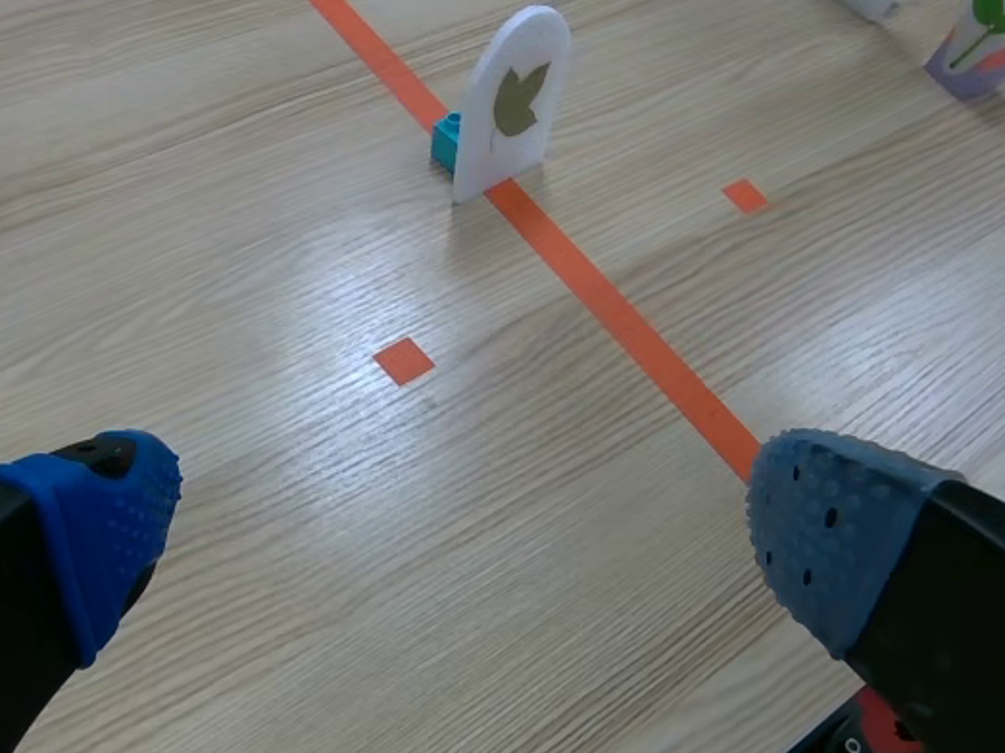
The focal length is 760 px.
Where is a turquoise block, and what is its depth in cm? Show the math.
Position in the image: (446, 141)
Edges: (442, 169), (447, 115)
Apparent span = sqrt((447 - 442)^2 + (169 - 115)^2) = 54 px
Physical span ≈ 2.6 cm
Distance from the camera = focal length * physical span / apparent span = 760 * 2.6 / 54 = 36.6 cm
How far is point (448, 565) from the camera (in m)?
0.291
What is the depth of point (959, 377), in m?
0.353
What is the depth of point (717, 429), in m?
0.329
